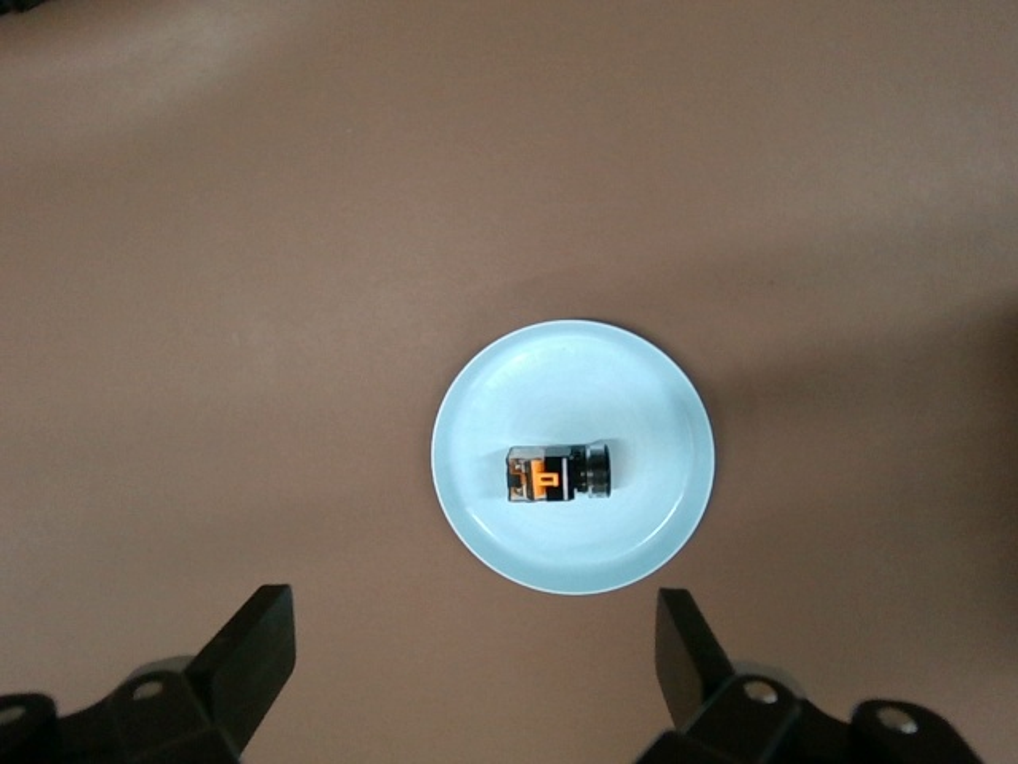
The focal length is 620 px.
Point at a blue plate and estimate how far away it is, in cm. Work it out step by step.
Pixel: (560, 382)
Edges: (431, 456), (713, 456)
Size in pixels = 713 − 431 = 282 px
True size ≈ 18.5 cm
Distance = focal length × true size ÷ size in pixels = 620 × 18.5 ÷ 282 = 40.7 cm
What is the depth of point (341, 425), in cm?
43.8
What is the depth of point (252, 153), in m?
0.418
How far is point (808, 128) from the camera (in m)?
0.375
